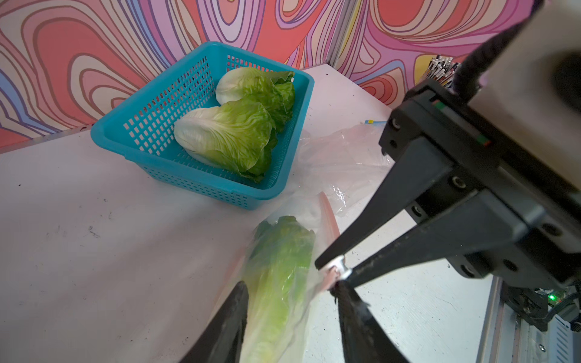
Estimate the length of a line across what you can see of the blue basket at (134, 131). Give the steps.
Physical size ≈ 26.3 cm
Edges: (135, 93), (296, 146)
Size in pixels = √((296 - 135)² + (146 - 93)²) = 169 px
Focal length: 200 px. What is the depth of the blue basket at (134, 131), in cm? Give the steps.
Depth = focal length × physical size / size in pixels = 200 × 26.3 / 169 = 31.1 cm
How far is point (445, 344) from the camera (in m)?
0.307
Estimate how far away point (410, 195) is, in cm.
9.8
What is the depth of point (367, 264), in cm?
10.2
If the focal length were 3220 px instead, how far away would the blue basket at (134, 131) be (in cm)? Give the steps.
Depth = focal length × physical size / size in pixels = 3220 × 26.3 / 169 = 501.1 cm
